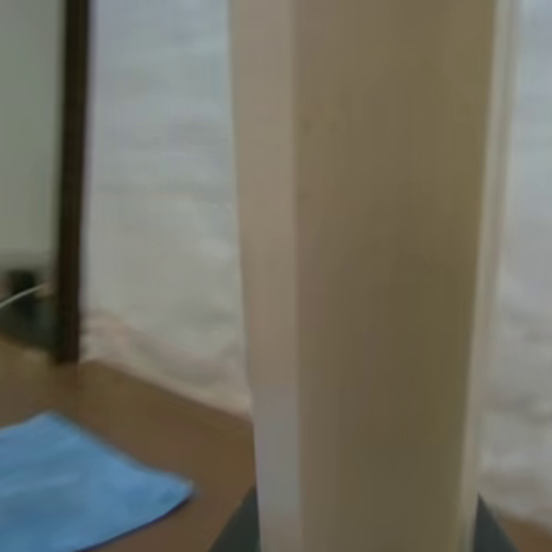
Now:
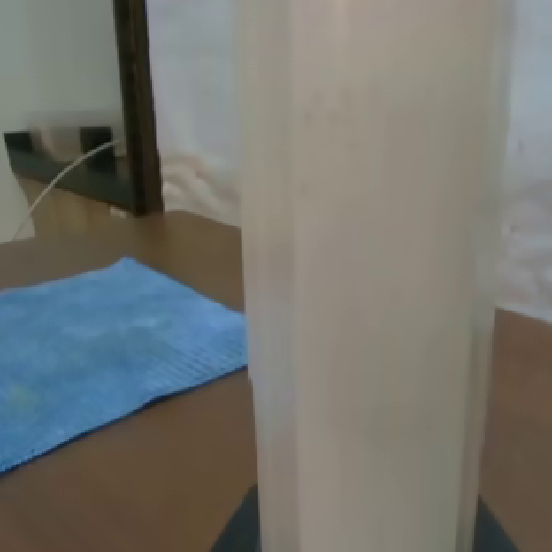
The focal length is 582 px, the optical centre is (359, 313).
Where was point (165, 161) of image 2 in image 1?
[86, 315]
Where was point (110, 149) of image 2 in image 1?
[35, 293]
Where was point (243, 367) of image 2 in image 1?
[146, 523]
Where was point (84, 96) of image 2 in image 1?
[13, 236]
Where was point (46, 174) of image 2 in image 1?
out of view
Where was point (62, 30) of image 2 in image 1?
[0, 180]
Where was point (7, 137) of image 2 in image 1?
out of view
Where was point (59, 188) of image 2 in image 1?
out of view
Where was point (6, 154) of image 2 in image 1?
out of view
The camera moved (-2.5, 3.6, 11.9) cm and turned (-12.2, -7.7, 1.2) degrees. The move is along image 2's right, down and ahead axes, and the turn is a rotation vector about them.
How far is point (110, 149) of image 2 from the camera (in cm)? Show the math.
Match in image 1: (35, 293)
Lens distortion: small
With the camera's turn undone = (35, 293) rotated by (12.2, 7.7, -1.2) degrees = (122, 177)
Disparity in y = 177 - 149 = 28 px
Pixels from centre = 177 - 313 = -136 px
Depth = (focal length * move down - pixels from centre * move ahead) / disparity = (582 * 3.6 - (-136) * 11.9) / 28 = (2095.2 - (-1618.4)) / 28 = 3713.6 / 28 = 132.6 cm
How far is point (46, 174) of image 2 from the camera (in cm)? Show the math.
Match in image 1: out of view, so can't triangulate
Depth by eye ~ 134.7 cm
